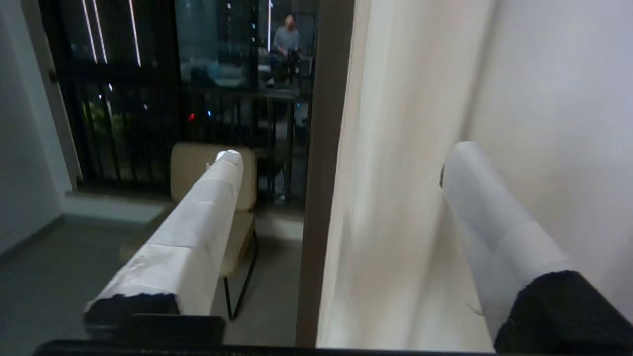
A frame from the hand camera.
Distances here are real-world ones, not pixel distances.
- point-to-point distance the spot at (43, 43)–the spot at (62, 274): 4.5 feet
- point-to-point distance the spot at (106, 201)–the spot at (300, 104): 5.1 feet
- point-to-point distance the spot at (95, 229)–the spot at (120, 92): 3.2 feet
- camera depth of the spot at (300, 104): 6.4 feet
- the spot at (43, 43) depth value: 6.1 feet
- distant one of the spot at (106, 201), the spot at (62, 274): the spot at (106, 201)
- range to the spot at (104, 131): 7.0 feet
